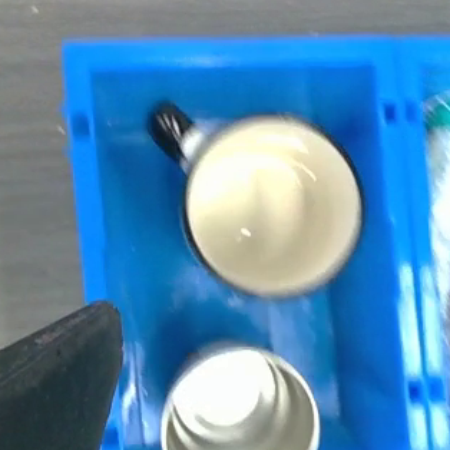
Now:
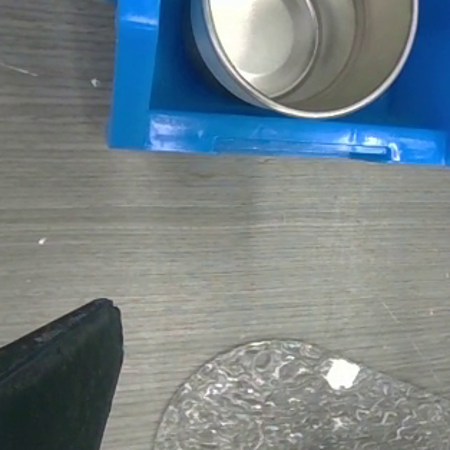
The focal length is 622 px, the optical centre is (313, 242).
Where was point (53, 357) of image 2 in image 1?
on the gripper
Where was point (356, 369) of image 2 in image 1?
out of view
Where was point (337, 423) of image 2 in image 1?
out of view
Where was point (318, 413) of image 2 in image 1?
out of view
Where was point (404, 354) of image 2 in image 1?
out of view
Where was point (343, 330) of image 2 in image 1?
out of view
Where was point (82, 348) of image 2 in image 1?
on the gripper
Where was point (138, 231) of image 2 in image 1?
out of view
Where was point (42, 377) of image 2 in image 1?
on the gripper
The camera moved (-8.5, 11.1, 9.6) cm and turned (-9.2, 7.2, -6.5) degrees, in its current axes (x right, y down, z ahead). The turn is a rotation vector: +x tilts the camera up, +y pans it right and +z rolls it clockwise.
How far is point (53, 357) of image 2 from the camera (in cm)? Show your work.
In image 1: it moves with the camera, so can't triangulate
Estimated depth ~ 11.0 cm
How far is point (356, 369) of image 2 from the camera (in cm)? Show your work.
In image 1: out of view, so can't triangulate
Estimated depth ~ 33.8 cm
